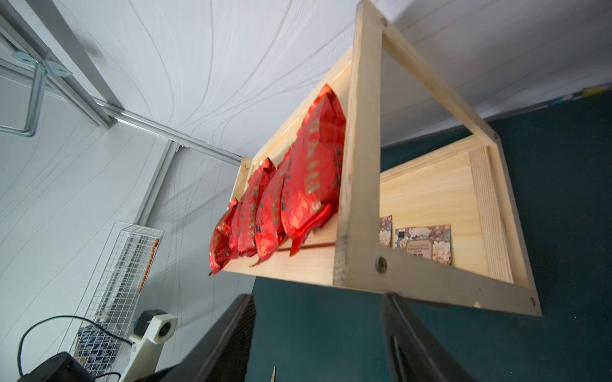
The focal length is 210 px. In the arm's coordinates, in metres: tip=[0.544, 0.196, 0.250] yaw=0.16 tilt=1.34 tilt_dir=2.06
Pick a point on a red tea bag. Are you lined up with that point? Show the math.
Red tea bag: at (311, 187)
Going straight down, the gripper lands at: (510, 349)
Offset right in the picture ≈ 0.012 m, ignoring height (the point only appears left of the landing spot because of the viewpoint)
Offset up in the picture ≈ 0.053 m
Picture right, in the arm's axes = (cos(yaw), sin(yaw)) = (cos(0.16), sin(0.16)) = (0.987, 0.159)
Picture up, in the arm's axes = (-sin(yaw), cos(yaw)) = (-0.159, 0.987)
Move = offset right · picture right + offset up · picture up = 0.012 · (0.987, 0.159) + 0.053 · (-0.159, 0.987) = (0.003, 0.054) m
Goal = tip + move = (0.544, 0.196) + (0.003, 0.054) = (0.547, 0.250) m
Length of the move = √(0.003² + 0.054²) = 0.054 m
Lined up (within 0.02 m)? 0.054 ≥ 0.02, so no
